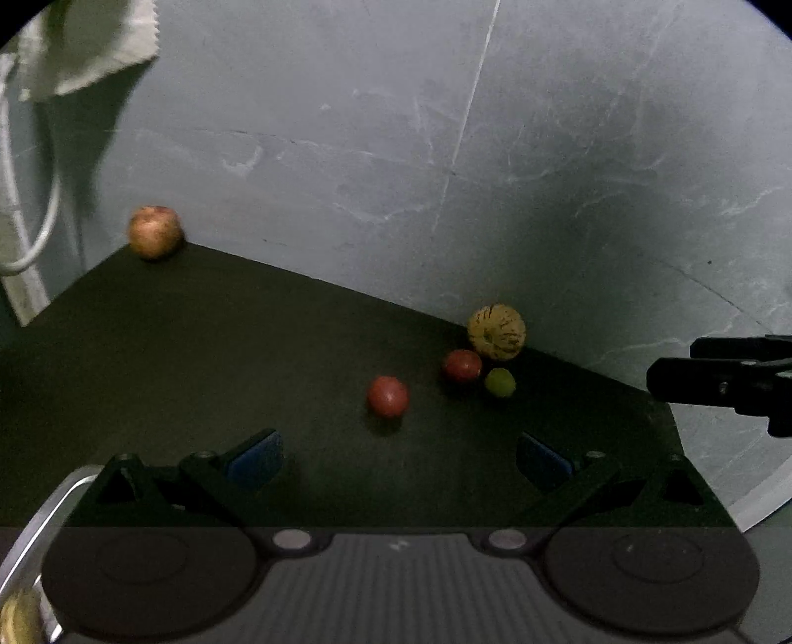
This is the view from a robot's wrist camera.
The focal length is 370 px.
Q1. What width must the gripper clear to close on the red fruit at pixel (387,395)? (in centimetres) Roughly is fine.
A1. around 3 cm

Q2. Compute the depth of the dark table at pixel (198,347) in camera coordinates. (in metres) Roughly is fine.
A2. around 0.27 m

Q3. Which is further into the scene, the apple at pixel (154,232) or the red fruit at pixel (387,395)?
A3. the apple

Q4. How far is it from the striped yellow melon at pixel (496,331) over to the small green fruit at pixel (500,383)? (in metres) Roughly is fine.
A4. around 0.05 m

